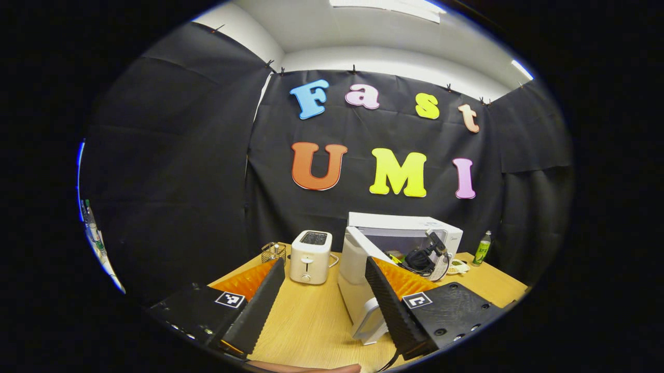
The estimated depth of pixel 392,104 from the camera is 90.1 cm.
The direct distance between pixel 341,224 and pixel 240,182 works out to 64.4 cm.
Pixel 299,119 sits 93.9 cm from the camera.
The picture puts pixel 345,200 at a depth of 90.0 cm.
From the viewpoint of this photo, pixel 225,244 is 75.4 cm away.
